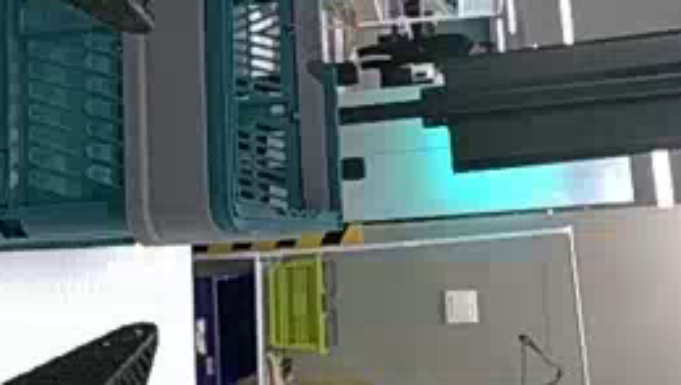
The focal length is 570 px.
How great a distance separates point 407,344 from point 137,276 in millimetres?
1664

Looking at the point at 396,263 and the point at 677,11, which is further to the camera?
the point at 677,11

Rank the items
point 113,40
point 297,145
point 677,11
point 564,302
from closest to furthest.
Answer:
point 113,40 < point 297,145 < point 564,302 < point 677,11

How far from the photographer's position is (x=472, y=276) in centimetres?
217.8

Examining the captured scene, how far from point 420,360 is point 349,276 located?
0.422 metres

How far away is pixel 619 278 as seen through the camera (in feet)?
6.793

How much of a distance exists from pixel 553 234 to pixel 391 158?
2.335 feet

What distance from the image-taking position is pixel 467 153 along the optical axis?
1.593 m

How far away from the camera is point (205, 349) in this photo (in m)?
2.082

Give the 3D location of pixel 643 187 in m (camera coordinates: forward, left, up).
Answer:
(3.673, -2.036, 0.033)

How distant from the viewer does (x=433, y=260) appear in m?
2.223

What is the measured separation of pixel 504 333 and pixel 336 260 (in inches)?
27.87

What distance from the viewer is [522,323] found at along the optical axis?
83.04 inches

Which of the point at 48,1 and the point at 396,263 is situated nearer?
the point at 48,1

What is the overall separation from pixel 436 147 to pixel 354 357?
35.16 inches

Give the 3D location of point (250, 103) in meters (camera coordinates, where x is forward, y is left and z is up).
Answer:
(0.612, 0.095, 0.095)

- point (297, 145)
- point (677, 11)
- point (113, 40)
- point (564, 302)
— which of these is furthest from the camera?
point (677, 11)

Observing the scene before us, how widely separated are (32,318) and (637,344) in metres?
2.092

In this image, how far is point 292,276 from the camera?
2052 millimetres

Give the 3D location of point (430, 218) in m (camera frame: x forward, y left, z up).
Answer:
(2.281, -0.367, -0.105)

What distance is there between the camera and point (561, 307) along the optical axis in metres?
2.083

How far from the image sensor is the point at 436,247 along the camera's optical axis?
2.226 metres

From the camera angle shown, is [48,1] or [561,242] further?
[561,242]
